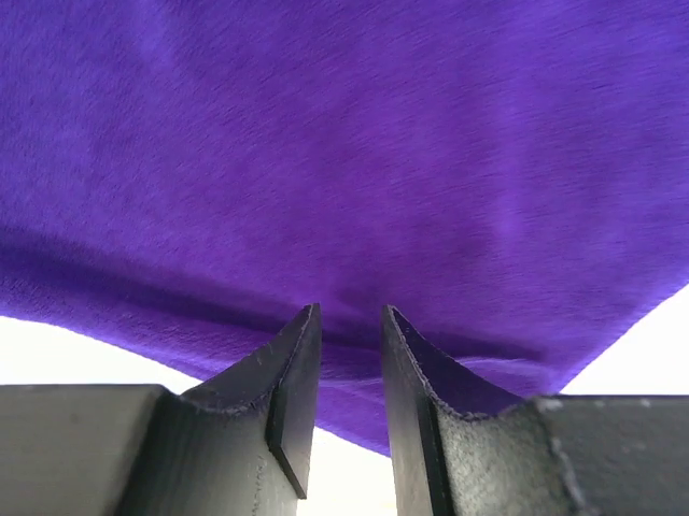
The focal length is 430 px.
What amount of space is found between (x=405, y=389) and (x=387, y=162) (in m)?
0.079

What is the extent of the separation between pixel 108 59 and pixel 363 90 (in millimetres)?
79

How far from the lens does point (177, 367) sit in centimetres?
19.7

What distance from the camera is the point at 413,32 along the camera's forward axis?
118mm

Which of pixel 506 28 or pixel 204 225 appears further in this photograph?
pixel 204 225

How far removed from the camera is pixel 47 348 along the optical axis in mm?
205

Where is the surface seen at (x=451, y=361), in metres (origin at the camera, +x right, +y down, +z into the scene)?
(0.022, 0.022, 0.093)

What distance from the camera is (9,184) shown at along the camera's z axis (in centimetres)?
15.3

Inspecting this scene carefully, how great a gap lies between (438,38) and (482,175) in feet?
0.144

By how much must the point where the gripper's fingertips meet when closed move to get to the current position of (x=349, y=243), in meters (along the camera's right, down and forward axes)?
(0.000, -0.026, 0.005)

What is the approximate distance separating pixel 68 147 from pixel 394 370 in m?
0.134

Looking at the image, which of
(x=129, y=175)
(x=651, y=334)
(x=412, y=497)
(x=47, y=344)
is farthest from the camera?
(x=47, y=344)

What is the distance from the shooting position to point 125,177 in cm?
14.8

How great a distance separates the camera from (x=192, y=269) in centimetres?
16.6

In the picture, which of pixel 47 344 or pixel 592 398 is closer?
pixel 592 398

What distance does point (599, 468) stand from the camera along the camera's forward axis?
0.030 meters

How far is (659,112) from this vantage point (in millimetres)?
124

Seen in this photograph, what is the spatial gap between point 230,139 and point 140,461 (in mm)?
123

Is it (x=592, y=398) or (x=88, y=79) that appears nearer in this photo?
(x=592, y=398)

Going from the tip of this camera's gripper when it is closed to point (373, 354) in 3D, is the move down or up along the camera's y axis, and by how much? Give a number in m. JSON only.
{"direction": "down", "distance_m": 0.020}

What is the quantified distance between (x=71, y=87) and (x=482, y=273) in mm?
152

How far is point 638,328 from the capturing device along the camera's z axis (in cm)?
17.0

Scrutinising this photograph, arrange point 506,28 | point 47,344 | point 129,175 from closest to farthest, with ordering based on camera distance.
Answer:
point 506,28 < point 129,175 < point 47,344

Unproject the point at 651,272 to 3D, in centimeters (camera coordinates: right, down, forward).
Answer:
(10.6, 0.3, 14.9)

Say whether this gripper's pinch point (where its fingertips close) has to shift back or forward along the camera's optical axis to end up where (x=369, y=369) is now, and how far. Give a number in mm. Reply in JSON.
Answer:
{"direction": "forward", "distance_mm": 29}

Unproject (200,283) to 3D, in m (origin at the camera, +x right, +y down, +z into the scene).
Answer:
(-0.061, 0.008, 0.169)

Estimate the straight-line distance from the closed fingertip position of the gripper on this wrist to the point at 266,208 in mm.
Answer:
48
